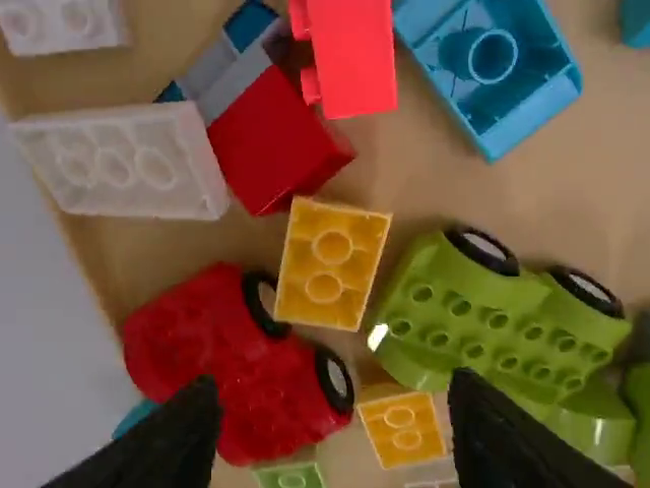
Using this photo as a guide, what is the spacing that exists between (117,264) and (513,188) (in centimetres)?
15.9

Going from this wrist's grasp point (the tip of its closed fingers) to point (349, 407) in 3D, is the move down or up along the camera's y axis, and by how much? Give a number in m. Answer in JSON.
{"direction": "down", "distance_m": 0.033}

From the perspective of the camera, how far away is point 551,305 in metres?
0.146

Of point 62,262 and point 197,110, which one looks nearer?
point 197,110

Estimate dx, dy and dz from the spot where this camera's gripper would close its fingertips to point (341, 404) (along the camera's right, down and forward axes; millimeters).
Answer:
(3, 30, 69)

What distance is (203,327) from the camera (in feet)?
0.483

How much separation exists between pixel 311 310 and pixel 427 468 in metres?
0.132

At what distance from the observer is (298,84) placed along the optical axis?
0.361 ft

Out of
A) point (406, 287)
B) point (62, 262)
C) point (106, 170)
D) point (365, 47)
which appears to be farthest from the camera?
point (62, 262)

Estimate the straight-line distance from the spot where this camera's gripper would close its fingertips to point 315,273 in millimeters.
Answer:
50

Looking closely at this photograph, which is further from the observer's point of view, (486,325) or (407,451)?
(407,451)

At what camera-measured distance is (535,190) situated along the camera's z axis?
0.148 metres

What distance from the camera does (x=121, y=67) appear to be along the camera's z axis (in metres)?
0.127

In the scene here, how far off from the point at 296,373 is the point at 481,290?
77mm

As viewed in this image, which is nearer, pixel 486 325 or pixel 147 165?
pixel 147 165

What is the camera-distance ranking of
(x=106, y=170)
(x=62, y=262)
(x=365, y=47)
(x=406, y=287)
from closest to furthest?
(x=365, y=47) < (x=106, y=170) < (x=406, y=287) < (x=62, y=262)

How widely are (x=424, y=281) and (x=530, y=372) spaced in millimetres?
65

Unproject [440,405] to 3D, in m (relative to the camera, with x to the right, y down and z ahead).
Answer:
(0.054, 0.079, 0.199)

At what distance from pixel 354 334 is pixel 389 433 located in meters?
0.047

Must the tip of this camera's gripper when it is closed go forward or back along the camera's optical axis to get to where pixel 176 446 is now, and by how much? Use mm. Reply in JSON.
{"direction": "back", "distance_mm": 26}

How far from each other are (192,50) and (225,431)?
148 mm

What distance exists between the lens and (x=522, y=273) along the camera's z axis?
0.469ft

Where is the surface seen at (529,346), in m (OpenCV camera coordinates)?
(0.077, 0.039, 0.156)

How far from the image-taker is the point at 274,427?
0.170 meters

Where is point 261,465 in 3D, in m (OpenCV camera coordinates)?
(-0.034, 0.102, 0.186)

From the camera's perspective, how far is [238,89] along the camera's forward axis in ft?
0.358

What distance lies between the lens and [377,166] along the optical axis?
14.3 cm
